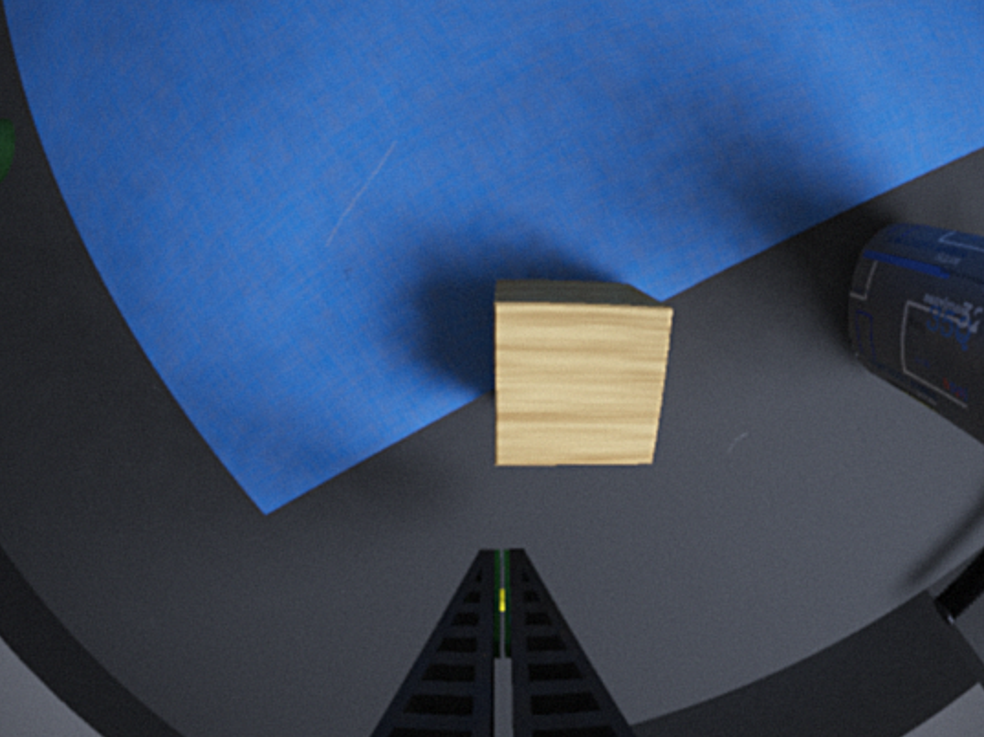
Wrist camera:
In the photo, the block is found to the right of the gripper.
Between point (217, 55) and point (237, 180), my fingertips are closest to point (237, 180).
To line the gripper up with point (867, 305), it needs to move 104 mm right.
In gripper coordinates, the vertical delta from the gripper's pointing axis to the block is 57 mm up.
